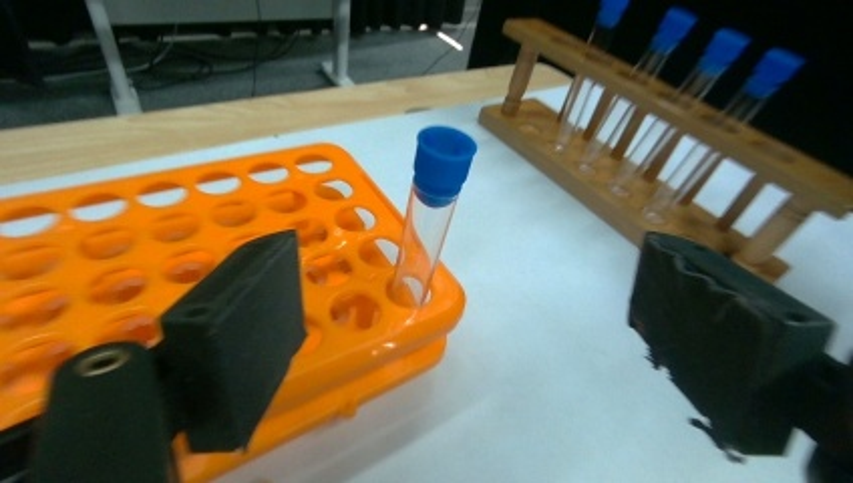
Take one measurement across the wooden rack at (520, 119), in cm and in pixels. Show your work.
Physical size ≈ 21.2 cm
Opposite edges: (510, 91), (791, 235)
Apparent size = sqrt((791 - 510)^2 + (235 - 91)^2) = 316 px
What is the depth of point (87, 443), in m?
0.05
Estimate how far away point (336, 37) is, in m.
1.64
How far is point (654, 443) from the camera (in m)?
0.19
